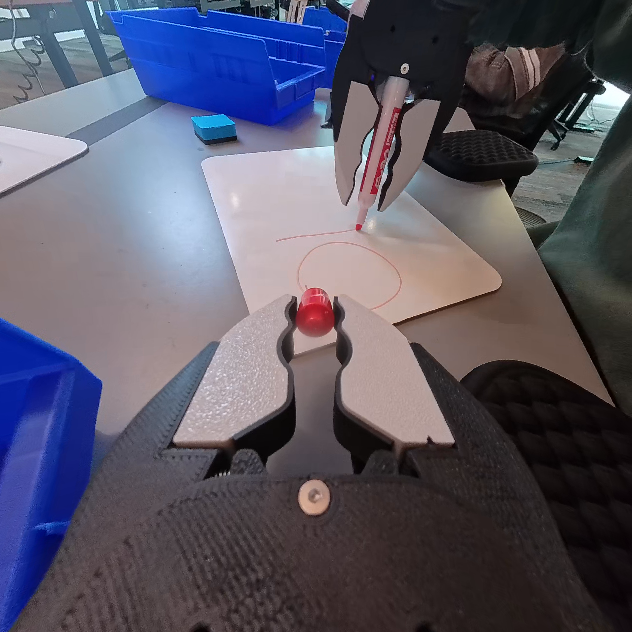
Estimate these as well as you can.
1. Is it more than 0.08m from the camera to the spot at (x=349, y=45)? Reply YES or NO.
YES
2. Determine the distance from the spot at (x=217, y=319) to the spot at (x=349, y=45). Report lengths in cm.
21.7cm
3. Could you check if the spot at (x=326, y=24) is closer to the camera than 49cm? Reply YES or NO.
NO
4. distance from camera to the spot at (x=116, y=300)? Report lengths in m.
0.202m
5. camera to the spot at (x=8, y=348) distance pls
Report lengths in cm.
10.2cm
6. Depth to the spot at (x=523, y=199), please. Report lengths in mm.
1890mm
